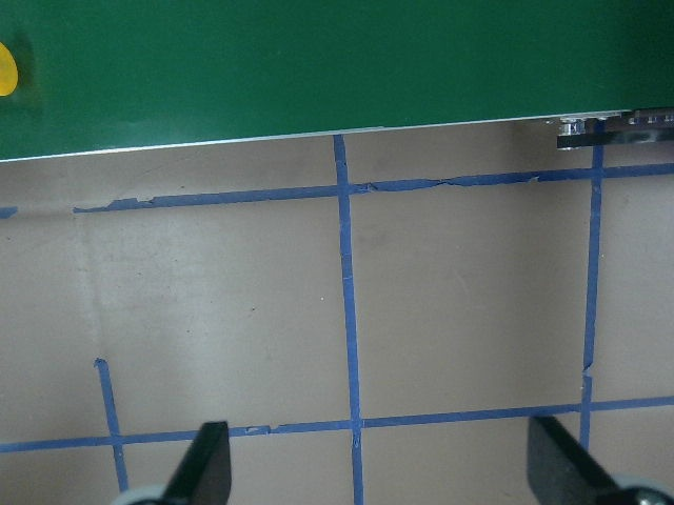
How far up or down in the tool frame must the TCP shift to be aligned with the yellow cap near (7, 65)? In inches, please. You'd move 6.7 inches up.
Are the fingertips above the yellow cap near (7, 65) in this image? No.
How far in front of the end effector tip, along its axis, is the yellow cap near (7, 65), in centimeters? 21.2 centimeters along the approach axis.
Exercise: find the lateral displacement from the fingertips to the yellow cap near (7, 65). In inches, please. Close to 10.0 inches left.
